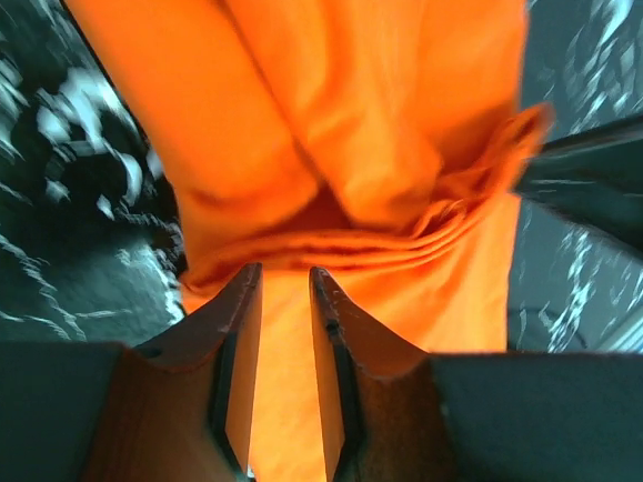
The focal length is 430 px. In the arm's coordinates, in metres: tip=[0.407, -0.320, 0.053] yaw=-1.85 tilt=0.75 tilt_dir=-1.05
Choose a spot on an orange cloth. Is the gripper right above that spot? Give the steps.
Orange cloth: at (323, 96)
Spot straight below the gripper: (255, 253)
Error right in the picture ≈ 0.029 m
Error up in the picture ≈ 0.057 m
Picture right, in the arm's axes = (cos(yaw), sin(yaw)) = (cos(-1.85), sin(-1.85)) = (-0.276, -0.961)
Picture up, in the arm's axes = (-sin(yaw), cos(yaw)) = (0.961, -0.276)
Move = error right · picture right + error up · picture up = 0.029 · (-0.276, -0.961) + 0.057 · (0.961, -0.276) = (0.047, -0.044) m
Target = tip + move = (0.407, -0.320) + (0.047, -0.044) = (0.454, -0.364) m
Length of the move = √(0.047² + (-0.044)²) = 0.064 m
Lined up (within 0.02 m)? 0.064 ≥ 0.02, so no
